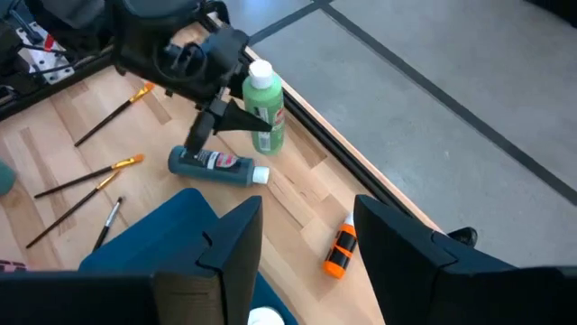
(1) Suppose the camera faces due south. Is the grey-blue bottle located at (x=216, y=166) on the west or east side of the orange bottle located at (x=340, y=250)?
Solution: east
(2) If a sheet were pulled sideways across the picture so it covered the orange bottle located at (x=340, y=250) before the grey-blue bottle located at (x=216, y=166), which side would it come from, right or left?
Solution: right
